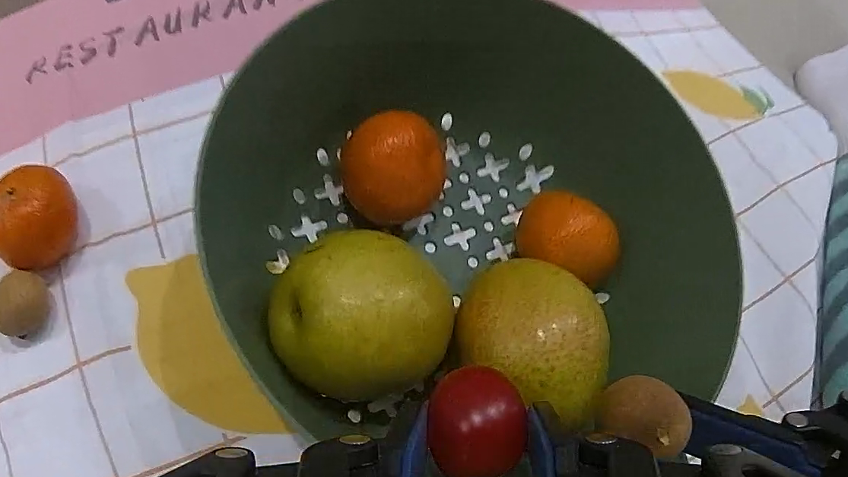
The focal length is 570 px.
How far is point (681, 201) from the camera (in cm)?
23.1
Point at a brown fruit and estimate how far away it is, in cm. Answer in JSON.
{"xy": [639, 406], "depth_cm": 15.0}
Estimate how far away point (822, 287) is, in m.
0.311
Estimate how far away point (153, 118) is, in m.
0.228
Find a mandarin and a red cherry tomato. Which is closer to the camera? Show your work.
Mandarin: at (394, 163), depth ≈ 20.9 cm
Red cherry tomato: at (478, 417), depth ≈ 13.5 cm
Comparison: 13.5 < 20.9
Answer: red cherry tomato
